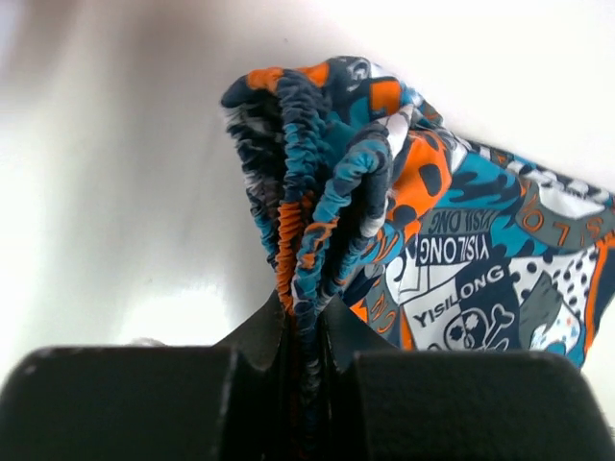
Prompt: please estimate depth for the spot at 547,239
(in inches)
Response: 10.6 inches.

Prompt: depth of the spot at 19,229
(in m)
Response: 0.215 meters.

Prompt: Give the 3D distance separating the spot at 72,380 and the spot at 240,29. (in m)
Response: 0.245 meters.

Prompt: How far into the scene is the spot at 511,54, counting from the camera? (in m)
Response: 0.293 meters.

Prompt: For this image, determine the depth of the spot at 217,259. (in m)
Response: 0.256 meters.

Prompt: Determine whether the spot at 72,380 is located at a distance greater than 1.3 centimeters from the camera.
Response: Yes.

